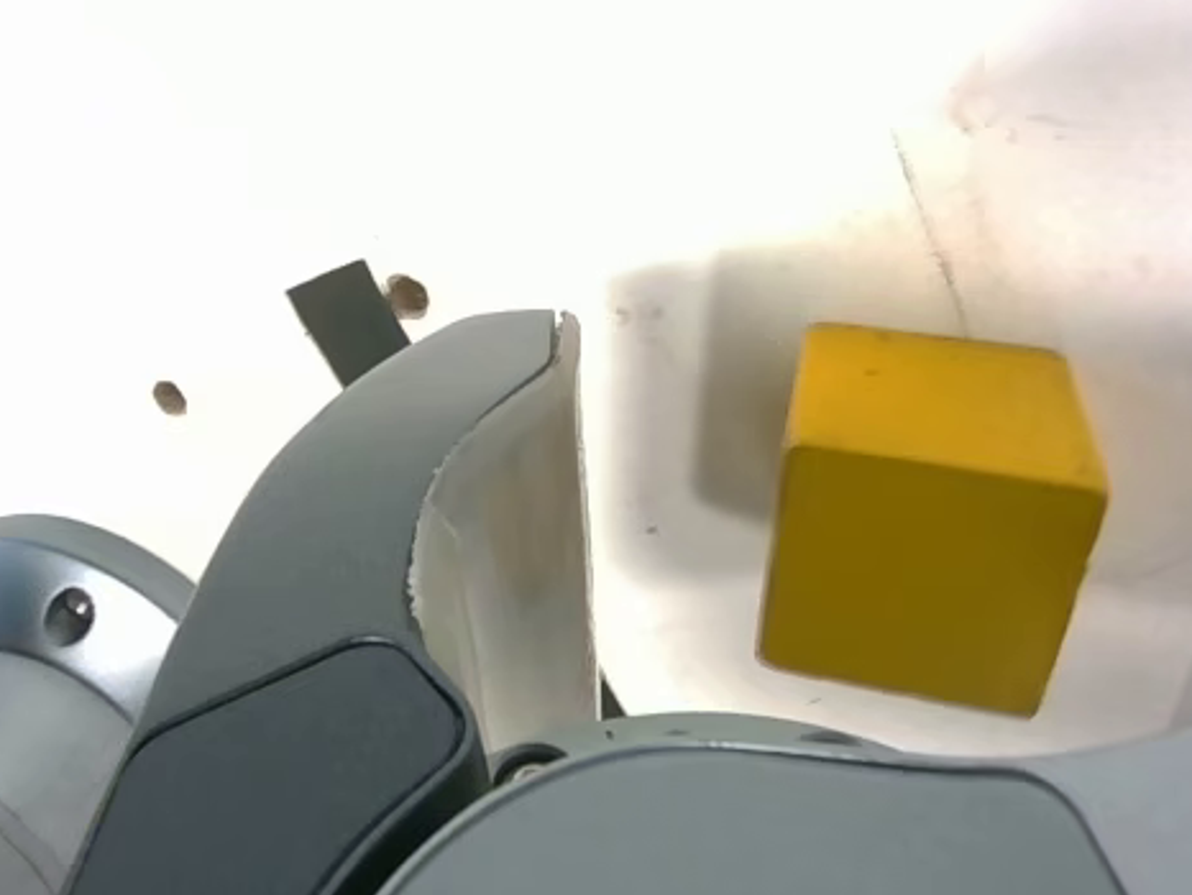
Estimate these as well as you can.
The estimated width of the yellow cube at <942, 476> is 4 centimeters.
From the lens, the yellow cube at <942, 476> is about 13 centimeters away.
